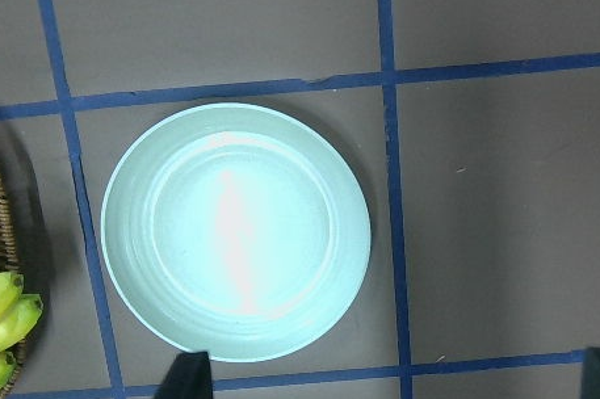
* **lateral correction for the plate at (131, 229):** left
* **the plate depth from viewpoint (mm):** 460
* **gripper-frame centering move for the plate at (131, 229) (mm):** left by 183 and down by 35
